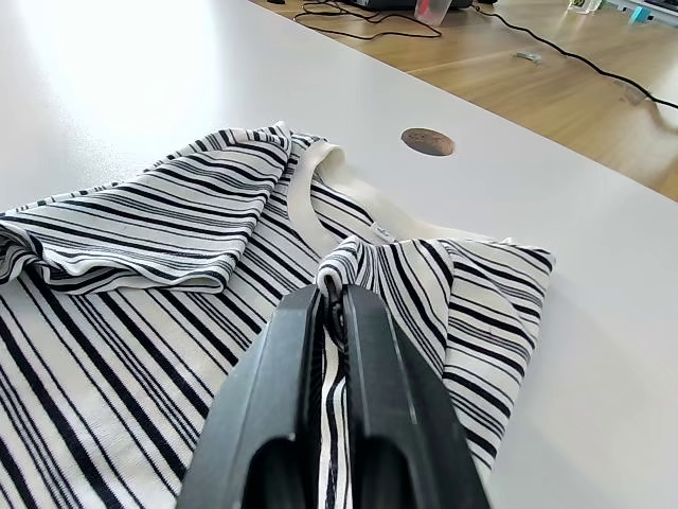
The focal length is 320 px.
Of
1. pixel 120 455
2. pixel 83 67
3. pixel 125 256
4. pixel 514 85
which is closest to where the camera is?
pixel 120 455

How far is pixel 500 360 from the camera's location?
14.1 centimetres

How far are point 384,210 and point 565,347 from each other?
0.405ft

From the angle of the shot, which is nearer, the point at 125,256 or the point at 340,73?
the point at 125,256

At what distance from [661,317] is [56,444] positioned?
0.30m

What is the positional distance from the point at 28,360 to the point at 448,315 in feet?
0.58

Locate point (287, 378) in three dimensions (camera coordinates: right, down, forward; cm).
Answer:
(-1.0, 2.0, 6.2)

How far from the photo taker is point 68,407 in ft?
0.39

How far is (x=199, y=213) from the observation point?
0.579 feet

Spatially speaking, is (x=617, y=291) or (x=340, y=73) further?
(x=340, y=73)

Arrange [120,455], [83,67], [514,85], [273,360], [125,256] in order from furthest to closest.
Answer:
1. [514,85]
2. [83,67]
3. [125,256]
4. [120,455]
5. [273,360]

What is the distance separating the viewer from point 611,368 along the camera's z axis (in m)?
0.16

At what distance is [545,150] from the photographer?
1.034 feet

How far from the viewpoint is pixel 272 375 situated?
63 mm

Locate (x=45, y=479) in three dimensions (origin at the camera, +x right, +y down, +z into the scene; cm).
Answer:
(-9.6, 6.8, 10.3)

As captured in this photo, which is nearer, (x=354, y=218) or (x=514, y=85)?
(x=354, y=218)

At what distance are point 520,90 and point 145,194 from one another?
1.560 ft

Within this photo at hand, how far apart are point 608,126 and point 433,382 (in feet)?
1.63

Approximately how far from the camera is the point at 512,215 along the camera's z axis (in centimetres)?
23.2

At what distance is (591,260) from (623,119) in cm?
34.9

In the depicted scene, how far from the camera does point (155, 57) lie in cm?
33.6

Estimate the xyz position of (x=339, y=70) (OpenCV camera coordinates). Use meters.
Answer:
(0.003, -0.238, 0.378)

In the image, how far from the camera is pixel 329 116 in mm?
297
